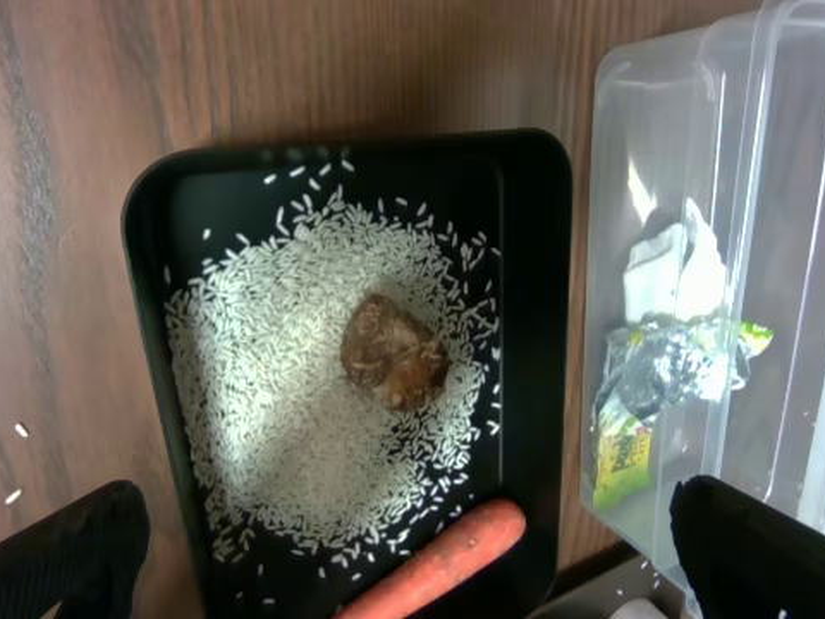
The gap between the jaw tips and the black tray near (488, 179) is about 0.211 metres.
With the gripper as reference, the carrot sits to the right.
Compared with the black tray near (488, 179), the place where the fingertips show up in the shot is lower.
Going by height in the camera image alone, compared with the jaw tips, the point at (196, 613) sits lower.
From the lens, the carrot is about 0.315 metres away.
